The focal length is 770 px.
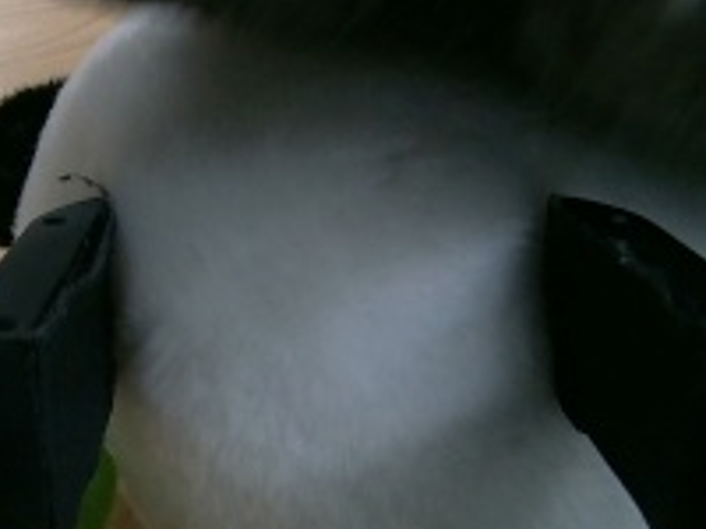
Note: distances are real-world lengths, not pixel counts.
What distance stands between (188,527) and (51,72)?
172 millimetres

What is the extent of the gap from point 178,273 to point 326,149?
2.4 cm

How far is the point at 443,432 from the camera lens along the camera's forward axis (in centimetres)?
9.3

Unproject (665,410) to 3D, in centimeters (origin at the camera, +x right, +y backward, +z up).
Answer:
(3.0, -7.8, -1.4)

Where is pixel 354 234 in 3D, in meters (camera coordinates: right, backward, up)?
(0.000, -0.094, 0.004)

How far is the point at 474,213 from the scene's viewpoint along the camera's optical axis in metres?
0.095

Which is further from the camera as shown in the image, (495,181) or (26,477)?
(495,181)

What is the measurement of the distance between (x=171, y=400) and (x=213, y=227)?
2.2 centimetres

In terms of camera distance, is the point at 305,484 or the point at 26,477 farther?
the point at 305,484

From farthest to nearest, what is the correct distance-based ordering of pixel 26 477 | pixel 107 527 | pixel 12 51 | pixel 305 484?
pixel 12 51, pixel 107 527, pixel 305 484, pixel 26 477

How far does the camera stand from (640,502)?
0.083 metres

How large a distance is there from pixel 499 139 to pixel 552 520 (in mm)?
46

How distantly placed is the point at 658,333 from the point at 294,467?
4.2cm

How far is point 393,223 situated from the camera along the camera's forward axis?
98mm

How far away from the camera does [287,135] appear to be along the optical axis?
9.4cm

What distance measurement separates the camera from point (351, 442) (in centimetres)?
9.1

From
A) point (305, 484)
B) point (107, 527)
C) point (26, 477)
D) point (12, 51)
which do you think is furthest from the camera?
point (12, 51)

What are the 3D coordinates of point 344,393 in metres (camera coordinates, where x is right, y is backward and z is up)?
(-0.001, -0.091, -0.015)

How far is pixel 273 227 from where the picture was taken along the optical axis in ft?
0.305

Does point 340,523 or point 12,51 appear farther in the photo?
point 12,51

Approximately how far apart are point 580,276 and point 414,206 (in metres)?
0.021

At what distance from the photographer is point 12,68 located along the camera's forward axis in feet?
0.717

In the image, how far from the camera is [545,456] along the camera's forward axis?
0.314 ft
